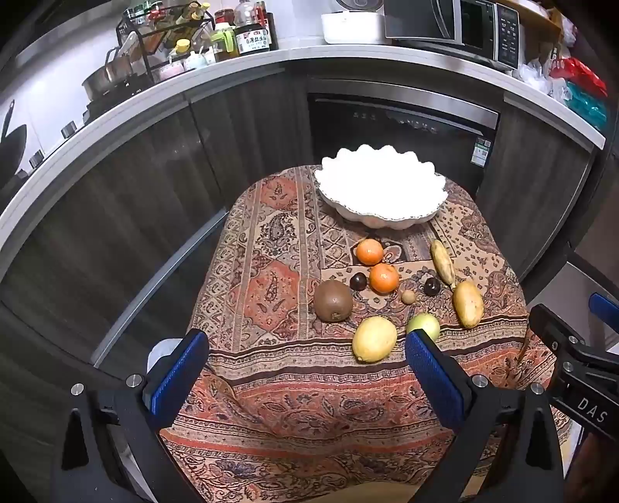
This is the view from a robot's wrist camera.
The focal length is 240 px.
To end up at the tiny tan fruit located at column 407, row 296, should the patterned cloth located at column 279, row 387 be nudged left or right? right
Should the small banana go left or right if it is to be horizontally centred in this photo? left
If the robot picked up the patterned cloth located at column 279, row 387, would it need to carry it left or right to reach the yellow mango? right
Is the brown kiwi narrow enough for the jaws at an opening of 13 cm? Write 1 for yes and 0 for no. 1
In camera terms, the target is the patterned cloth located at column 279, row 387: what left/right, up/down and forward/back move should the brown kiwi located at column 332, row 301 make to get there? left: 7.2 cm; down: 11.5 cm; back: 3.0 cm
